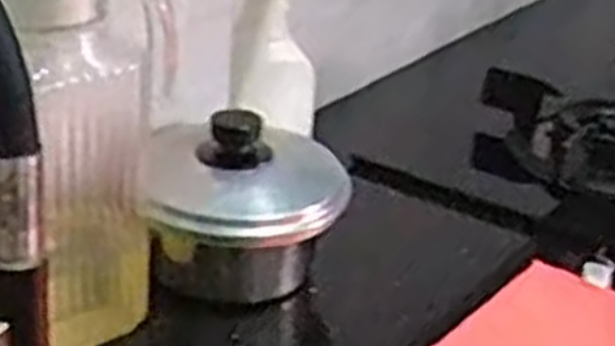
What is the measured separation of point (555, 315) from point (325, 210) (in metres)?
0.183

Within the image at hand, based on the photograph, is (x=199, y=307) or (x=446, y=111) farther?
(x=446, y=111)

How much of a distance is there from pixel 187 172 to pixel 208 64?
15.0 centimetres

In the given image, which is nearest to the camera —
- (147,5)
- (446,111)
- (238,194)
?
(147,5)

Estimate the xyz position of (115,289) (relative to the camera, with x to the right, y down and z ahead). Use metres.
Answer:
(-0.132, 0.080, 0.707)

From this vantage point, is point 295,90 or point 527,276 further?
point 295,90

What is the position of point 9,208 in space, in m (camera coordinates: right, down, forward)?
(-0.109, 0.013, 0.376)

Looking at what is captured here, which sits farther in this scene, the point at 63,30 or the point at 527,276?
the point at 527,276

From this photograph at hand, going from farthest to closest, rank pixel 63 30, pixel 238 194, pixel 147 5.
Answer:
1. pixel 238 194
2. pixel 147 5
3. pixel 63 30

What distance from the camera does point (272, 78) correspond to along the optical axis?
92.3 cm

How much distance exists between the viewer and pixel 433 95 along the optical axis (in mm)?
1360

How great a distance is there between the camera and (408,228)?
100.2 cm

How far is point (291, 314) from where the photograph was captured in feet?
2.669

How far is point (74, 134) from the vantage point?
63.3 cm

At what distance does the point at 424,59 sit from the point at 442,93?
50 mm

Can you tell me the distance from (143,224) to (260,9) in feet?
0.891

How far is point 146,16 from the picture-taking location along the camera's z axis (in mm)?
682

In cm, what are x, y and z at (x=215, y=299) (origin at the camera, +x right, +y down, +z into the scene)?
(-7.0, 9.6, 79.1)

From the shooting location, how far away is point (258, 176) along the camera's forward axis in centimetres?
77.6

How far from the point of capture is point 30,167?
37.4 centimetres

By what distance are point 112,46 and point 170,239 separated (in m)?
0.183

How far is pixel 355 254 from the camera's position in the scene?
1.032 m

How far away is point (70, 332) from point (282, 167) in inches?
7.95
